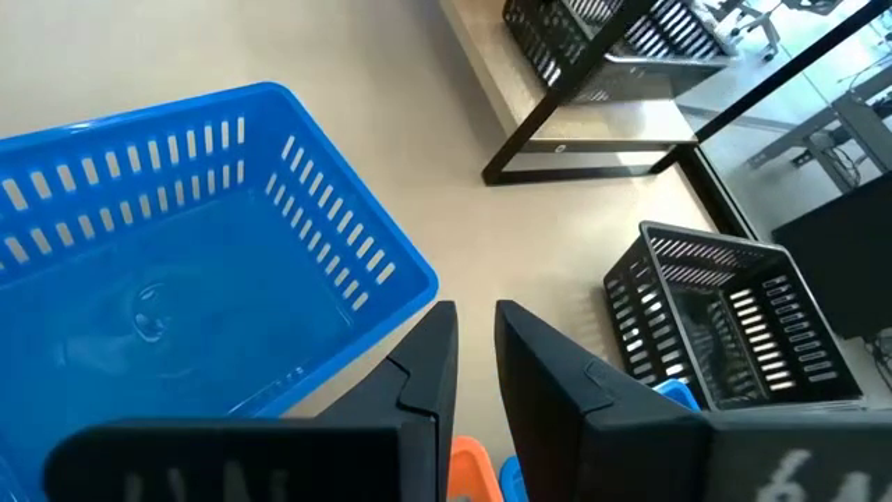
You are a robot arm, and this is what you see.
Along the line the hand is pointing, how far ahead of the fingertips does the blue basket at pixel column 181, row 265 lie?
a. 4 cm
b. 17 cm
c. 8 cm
c
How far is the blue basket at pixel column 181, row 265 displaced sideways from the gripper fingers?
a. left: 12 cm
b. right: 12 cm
a
